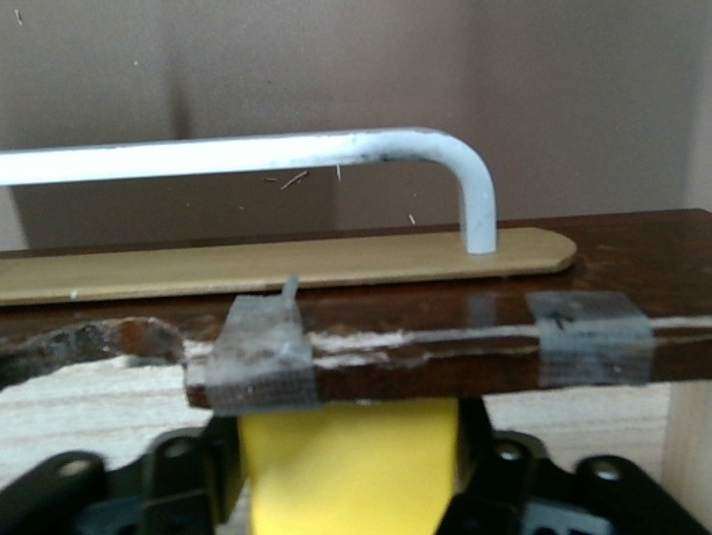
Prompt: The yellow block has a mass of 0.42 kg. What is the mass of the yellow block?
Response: The yellow block has a mass of 0.42 kg.

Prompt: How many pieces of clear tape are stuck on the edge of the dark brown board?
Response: There are two pieces of clear tape on the board's edge.

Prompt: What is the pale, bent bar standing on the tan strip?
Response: It looks like a handle.

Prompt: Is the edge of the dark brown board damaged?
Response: Yes, the edge of the board is chipped and worn.

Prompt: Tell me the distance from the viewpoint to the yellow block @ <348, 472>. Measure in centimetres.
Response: about 12.4cm

